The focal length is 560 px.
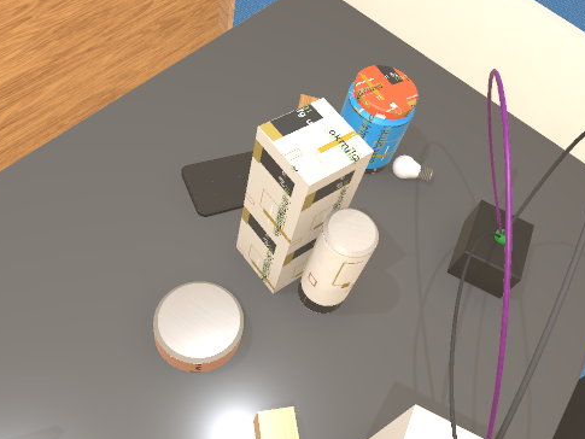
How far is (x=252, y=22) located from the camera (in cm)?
84.0

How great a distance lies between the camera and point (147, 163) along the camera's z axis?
2.194 ft

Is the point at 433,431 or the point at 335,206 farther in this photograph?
the point at 335,206

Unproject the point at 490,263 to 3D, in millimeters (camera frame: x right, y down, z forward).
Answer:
(222, 49, 612)

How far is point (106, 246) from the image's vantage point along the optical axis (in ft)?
1.97

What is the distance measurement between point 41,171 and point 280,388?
355 millimetres

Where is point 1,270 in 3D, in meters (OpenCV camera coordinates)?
(-0.286, 0.051, 0.568)

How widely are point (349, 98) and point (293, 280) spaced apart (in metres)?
0.22

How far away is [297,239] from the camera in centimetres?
51.8

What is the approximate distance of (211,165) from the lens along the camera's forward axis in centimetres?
67.3

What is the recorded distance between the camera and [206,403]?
53.0 centimetres

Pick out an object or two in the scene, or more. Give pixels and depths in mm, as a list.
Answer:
- bulb [410,169]: 705 mm
- jar [380,111]: 625 mm
- box [297,188]: 457 mm
- block [275,431]: 493 mm

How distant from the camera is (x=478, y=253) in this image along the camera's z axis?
61.6 centimetres

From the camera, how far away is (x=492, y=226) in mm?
642

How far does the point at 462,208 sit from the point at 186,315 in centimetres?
38.6

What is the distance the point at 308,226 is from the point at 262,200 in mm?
49
